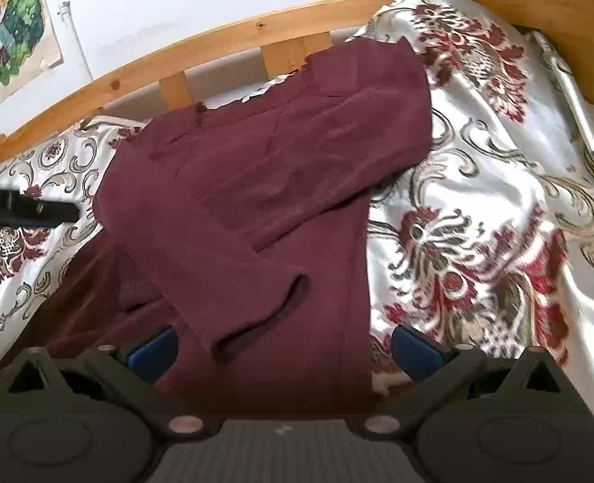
(1) If I'm looking through this camera, how far away is the wooden bed rail at (214, 47) (inches)? Number only.
Solution: 19.2
(2) Is the gap between the camera and the flowered bedspread at (484, 214) smaller than 20 inches? (Y/N)
Solution: Y
(3) In this picture, how far from the camera is point (307, 30) (inches)? Number only.
Solution: 18.7
(4) How far does point (437, 117) lie from the point of view of this shot (inches)? Number only.
Solution: 11.2
(5) Work out how far point (385, 134) is from the camera's viewpoint. Answer in inches. Number only.
Solution: 11.1
(6) How far into the scene is point (437, 404), counting from the camera (inches)? Number only.
Solution: 2.4
(7) How much is the distance from the flowered bedspread at (484, 214) to the wooden bed rail at (214, 47) (inches)? Number only.
Solution: 19.6
